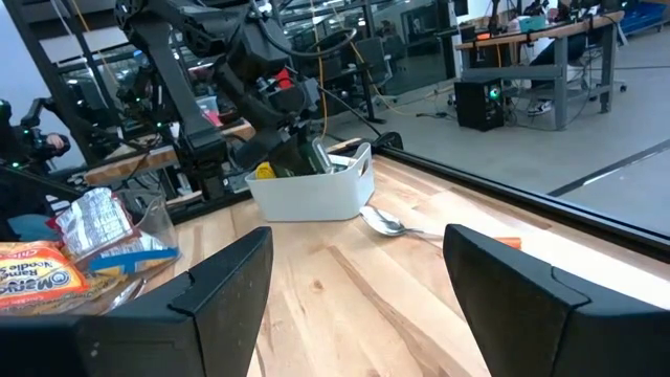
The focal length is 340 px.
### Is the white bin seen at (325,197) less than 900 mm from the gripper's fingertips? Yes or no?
yes

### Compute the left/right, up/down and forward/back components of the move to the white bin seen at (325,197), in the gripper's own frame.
24 mm to the left / 138 mm down / 379 mm forward

